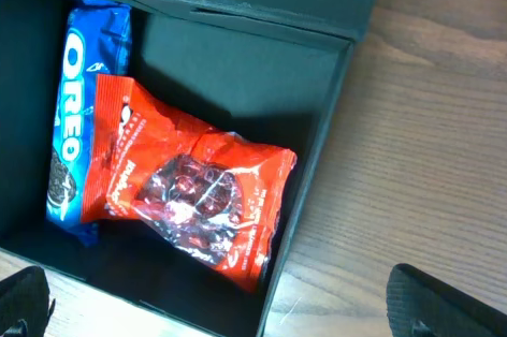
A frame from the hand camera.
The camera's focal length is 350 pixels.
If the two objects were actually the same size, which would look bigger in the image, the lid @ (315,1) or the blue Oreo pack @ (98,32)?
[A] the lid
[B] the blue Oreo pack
A
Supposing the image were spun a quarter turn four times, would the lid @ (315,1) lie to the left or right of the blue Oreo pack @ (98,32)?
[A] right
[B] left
A
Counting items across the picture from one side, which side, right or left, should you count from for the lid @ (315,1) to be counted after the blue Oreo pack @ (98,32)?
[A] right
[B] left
B
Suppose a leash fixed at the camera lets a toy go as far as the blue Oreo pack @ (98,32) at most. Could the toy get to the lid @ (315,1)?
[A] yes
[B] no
A
